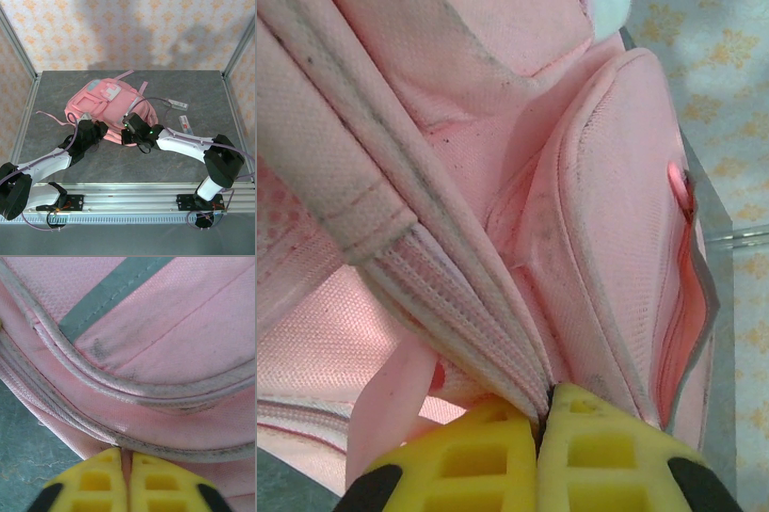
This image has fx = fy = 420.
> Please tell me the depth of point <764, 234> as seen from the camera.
781 mm.
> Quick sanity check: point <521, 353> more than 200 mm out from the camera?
No.
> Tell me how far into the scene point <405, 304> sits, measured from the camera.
70 mm.
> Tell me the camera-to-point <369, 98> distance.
63 mm.
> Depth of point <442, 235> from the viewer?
72 mm.
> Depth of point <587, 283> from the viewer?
104 mm.
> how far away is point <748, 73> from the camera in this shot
512 mm.
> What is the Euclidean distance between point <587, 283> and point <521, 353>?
32 mm.
